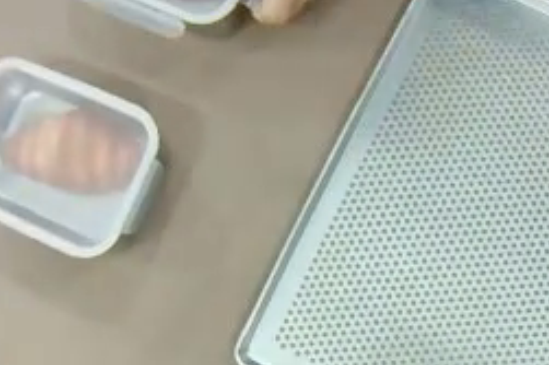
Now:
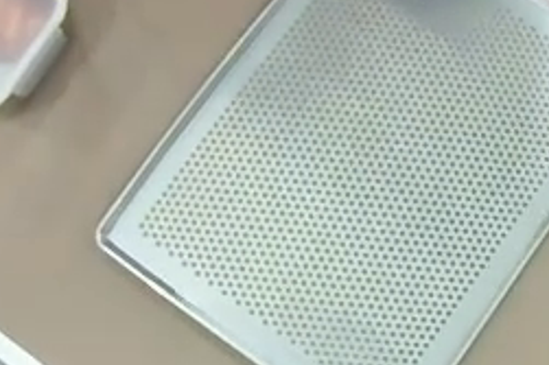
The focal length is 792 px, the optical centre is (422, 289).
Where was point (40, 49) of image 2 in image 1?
[143, 182]
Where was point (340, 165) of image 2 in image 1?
[461, 245]
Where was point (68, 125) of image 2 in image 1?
[181, 250]
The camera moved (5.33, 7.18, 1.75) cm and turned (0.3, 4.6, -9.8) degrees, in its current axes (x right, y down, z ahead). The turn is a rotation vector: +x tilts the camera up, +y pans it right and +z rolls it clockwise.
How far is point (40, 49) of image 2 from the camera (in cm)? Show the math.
In image 1: (143, 182)
Lens distortion: too large to triangulate
Estimated depth ≈ 57.1 cm
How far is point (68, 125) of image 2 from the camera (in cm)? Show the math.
In image 1: (181, 250)
Lens distortion: too large to triangulate
Estimated depth ≈ 63.2 cm
